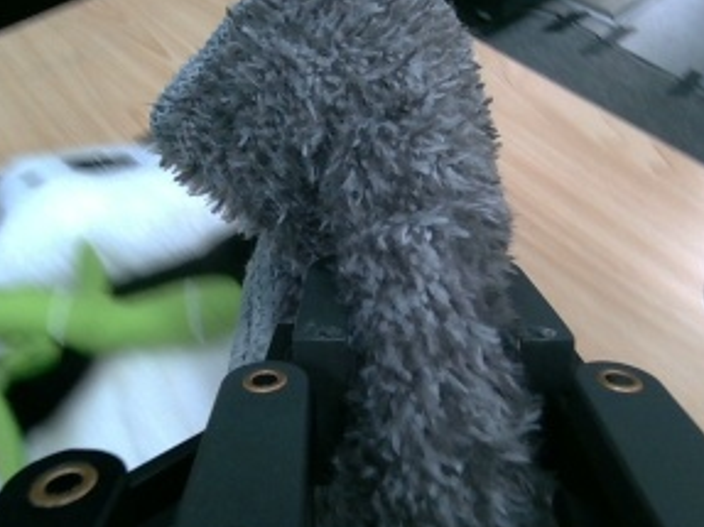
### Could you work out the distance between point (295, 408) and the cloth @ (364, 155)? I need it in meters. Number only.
0.043

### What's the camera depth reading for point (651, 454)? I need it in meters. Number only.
0.056

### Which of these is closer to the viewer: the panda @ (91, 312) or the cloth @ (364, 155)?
cloth

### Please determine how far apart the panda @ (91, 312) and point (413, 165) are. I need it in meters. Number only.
0.126

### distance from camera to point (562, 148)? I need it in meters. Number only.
0.359

